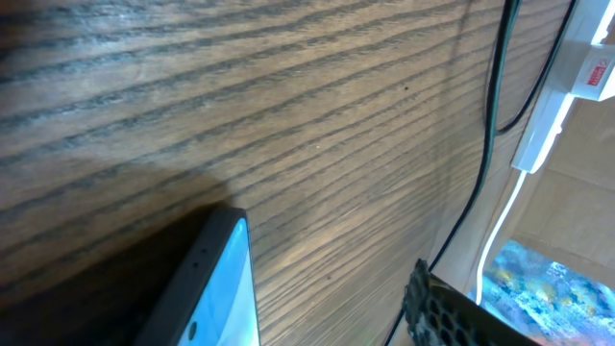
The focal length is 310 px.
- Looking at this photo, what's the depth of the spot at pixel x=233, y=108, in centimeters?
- Maybe 8.3 centimeters.
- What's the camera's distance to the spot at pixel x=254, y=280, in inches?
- Roughly 4.5 inches from the viewpoint.
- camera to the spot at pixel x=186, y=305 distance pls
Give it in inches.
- Depth: 2.5 inches.
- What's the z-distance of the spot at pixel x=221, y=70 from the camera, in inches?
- That's 3.0 inches.
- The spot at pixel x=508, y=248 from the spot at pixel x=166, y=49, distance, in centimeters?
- Roughly 97.7 centimeters.
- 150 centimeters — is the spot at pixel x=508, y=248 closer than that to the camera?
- Yep
